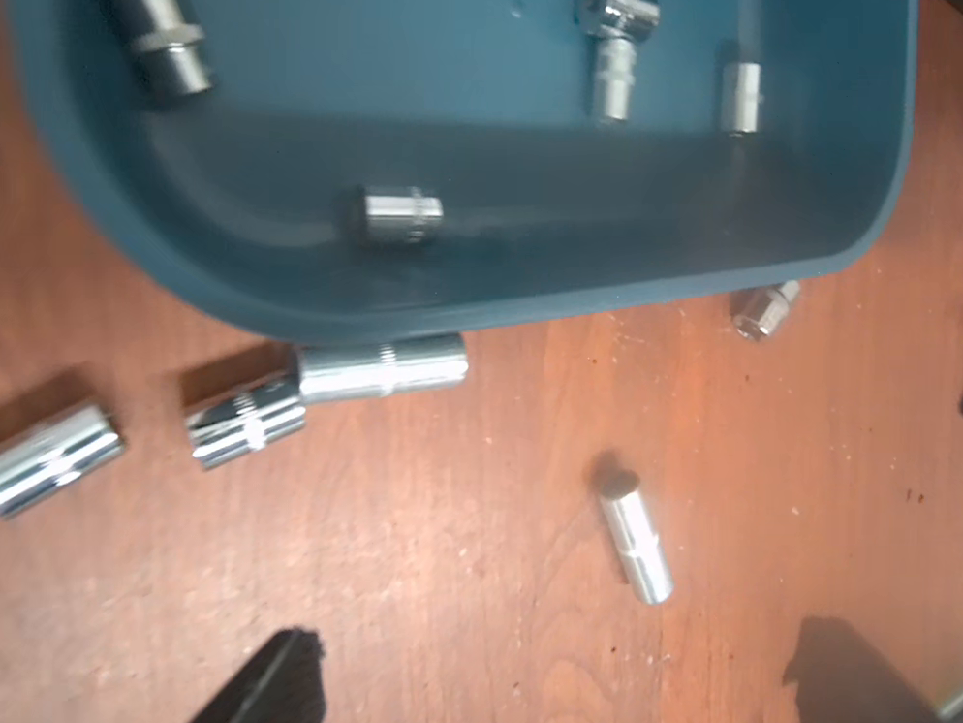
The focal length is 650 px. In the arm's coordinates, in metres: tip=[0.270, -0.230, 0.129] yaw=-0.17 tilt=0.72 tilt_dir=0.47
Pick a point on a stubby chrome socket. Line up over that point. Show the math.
Stubby chrome socket: at (149, 10)
Going straight down, the gripper lands at: (339, 427)
Offset right in the image: about -0.044 m
Offset up in the image: about 0.101 m
Image right, in the arm's axes = (cos(yaw), sin(yaw)) = (cos(-0.17), sin(-0.17)) = (0.986, -0.169)
Image up, in the arm's axes = (-sin(yaw), cos(yaw)) = (0.169, 0.986)
Move = offset right * image right + offset up * image up = -0.044 * (0.986, -0.169) + 0.101 * (0.169, 0.986) = (-0.026, 0.107) m
Target = tip + move = (0.270, -0.230) + (-0.026, 0.107) = (0.244, -0.123) m
Length of the move = sqrt((-0.026)^2 + 0.107^2) = 0.110 m
Lined up before moving (within 0.02 m)? 0.110 >= 0.02, so no
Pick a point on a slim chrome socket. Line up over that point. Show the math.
Slim chrome socket: at (72, 442)
Going straight down, the gripper lands at: (339, 427)
Offset right in the image: about -0.062 m
Offset up in the image: about 0.012 m, after correcting for the viewing angle (in raw pixels, the point is below the landing spot)
Image right, in the arm's axes = (cos(yaw), sin(yaw)) = (cos(-0.17), sin(-0.17)) = (0.986, -0.169)
Image up, in the arm's axes = (-sin(yaw), cos(yaw)) = (0.169, 0.986)
Move = offset right * image right + offset up * image up = -0.062 * (0.986, -0.169) + 0.012 * (0.169, 0.986) = (-0.059, 0.022) m
Target = tip + move = (0.270, -0.230) + (-0.059, 0.022) = (0.211, -0.208) m
Length of the move = sqrt((-0.059)^2 + 0.022^2) = 0.063 m
Lined up before moving (within 0.02 m)? 0.063 >= 0.02, so no
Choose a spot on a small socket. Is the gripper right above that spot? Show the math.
Small socket: at (763, 304)
Going straight down, the gripper lands at: (339, 427)
Offset right in the image: about 0.172 m
Offset up in the image: about 0.022 m
Image right, in the arm's axes = (cos(yaw), sin(yaw)) = (cos(-0.17), sin(-0.17)) = (0.986, -0.169)
Image up, in the arm's axes = (-sin(yaw), cos(yaw)) = (0.169, 0.986)
Move = offset right * image right + offset up * image up = 0.172 * (0.986, -0.169) + 0.022 * (0.169, 0.986) = (0.173, -0.007) m
Target = tip + move = (0.270, -0.230) + (0.173, -0.007) = (0.443, -0.237) m
Length of the move = sqrt(0.173^2 + (-0.007)^2) = 0.173 m
Lined up (within 0.02 m)? 0.173 >= 0.02, so no
